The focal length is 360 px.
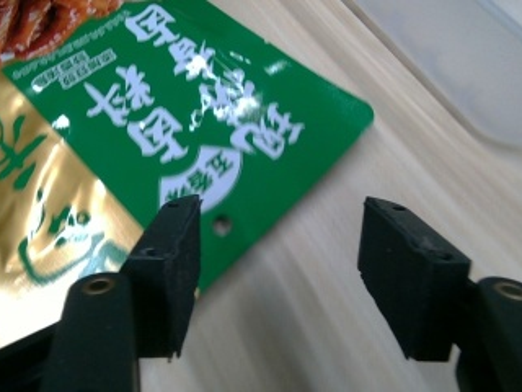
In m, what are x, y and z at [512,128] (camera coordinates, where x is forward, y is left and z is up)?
(0.147, -0.101, 0.027)

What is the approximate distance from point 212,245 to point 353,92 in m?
0.101

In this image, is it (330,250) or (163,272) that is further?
(330,250)

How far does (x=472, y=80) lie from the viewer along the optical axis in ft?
0.486

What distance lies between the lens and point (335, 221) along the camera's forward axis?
146 mm

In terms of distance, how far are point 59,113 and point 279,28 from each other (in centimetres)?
11.7

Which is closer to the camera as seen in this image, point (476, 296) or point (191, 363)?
point (476, 296)

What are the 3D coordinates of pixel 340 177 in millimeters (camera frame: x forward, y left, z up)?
(154, -34, 8)

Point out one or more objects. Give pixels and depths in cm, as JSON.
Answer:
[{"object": "pouch", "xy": [170, 123], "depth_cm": 15.0}]

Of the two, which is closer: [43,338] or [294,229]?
[43,338]

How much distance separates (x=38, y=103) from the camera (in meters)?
0.152

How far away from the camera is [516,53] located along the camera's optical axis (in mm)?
126

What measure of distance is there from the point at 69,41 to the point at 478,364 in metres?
0.195

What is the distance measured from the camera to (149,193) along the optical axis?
0.139m

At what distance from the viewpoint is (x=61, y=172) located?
14.2 cm

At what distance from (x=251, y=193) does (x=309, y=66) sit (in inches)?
3.08

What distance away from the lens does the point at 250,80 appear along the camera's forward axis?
0.159 m

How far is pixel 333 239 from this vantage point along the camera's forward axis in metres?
0.143
